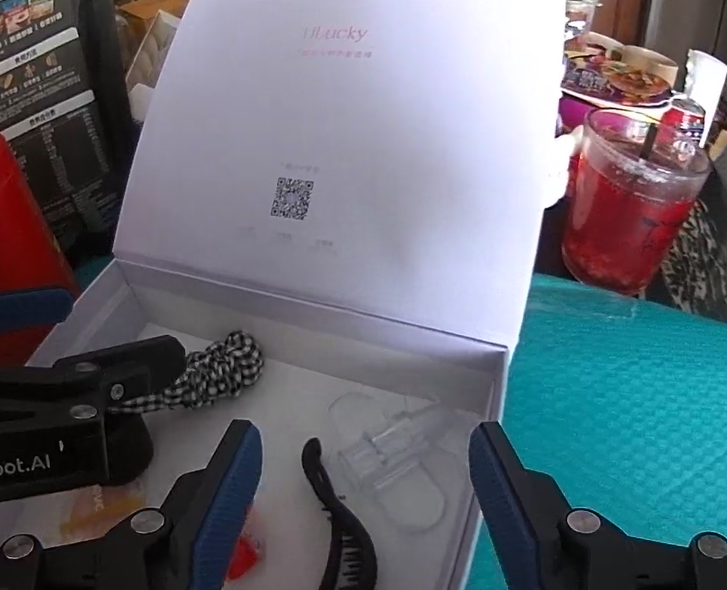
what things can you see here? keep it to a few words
open white box, checkered fabric item, black hair clip, clear plastic piece, glass of red drink, gripper jaws
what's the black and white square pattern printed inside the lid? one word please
qr-code
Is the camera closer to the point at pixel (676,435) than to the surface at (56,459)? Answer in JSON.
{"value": false}
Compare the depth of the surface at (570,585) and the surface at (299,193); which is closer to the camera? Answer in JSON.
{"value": "surface at (570,585)"}
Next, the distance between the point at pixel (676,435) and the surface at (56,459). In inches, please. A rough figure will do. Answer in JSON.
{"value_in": 11}
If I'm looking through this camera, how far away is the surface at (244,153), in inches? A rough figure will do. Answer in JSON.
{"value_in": 9}
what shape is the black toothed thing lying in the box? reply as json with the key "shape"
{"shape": "curved"}
